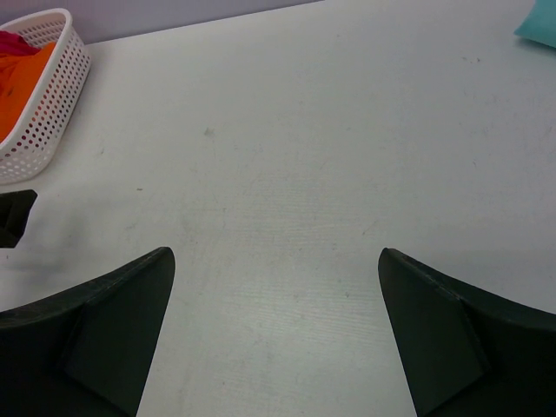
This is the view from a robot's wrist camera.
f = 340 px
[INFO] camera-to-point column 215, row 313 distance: 375 millimetres
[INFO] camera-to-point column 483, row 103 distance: 389 millimetres
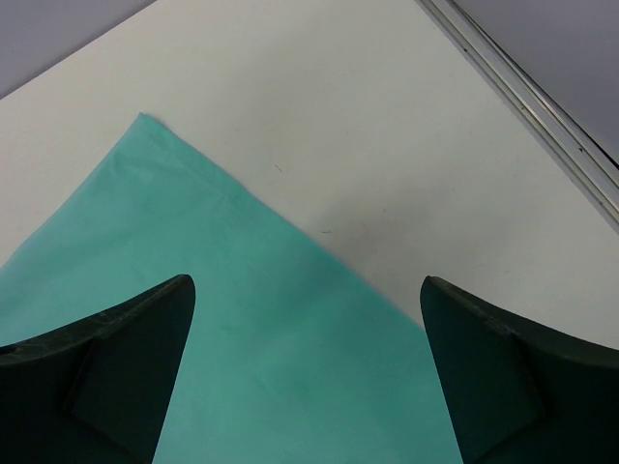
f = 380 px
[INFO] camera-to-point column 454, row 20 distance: 321 millimetres
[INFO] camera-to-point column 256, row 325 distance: 275 millimetres
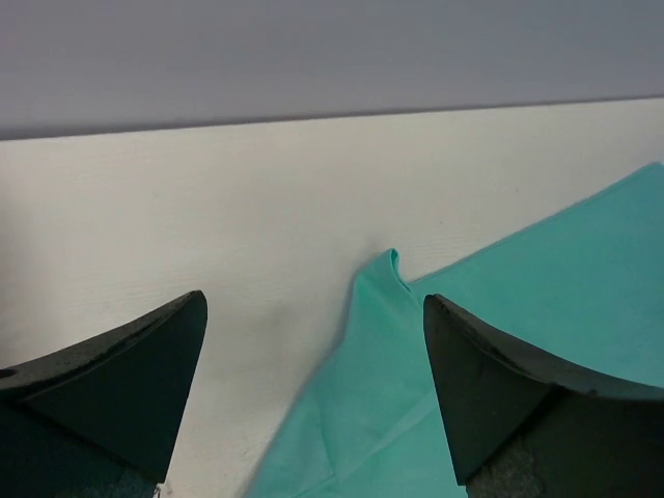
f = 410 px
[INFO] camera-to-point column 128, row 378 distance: 92 millimetres
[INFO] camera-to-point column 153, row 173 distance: 330 millimetres
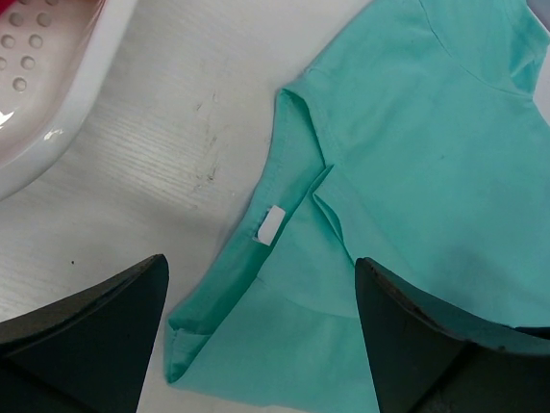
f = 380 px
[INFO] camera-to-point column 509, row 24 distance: 354 millimetres
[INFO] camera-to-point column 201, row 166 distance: 242 millimetres
